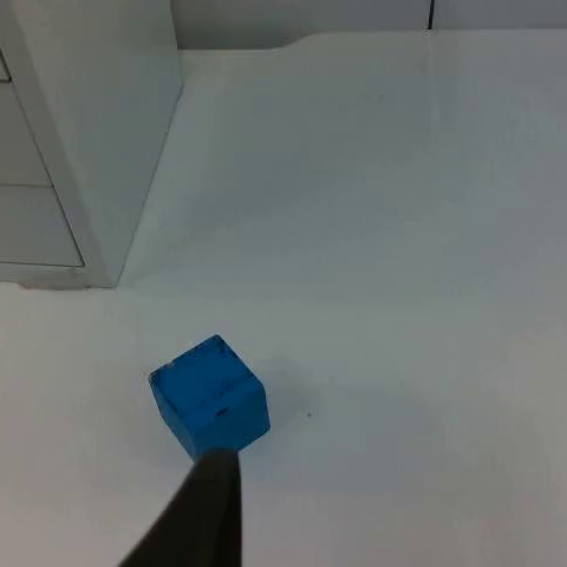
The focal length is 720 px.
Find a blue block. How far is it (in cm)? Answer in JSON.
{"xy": [209, 396], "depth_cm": 40.1}
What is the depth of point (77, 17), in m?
0.437
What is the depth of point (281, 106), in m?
0.658
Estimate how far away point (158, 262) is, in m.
0.539
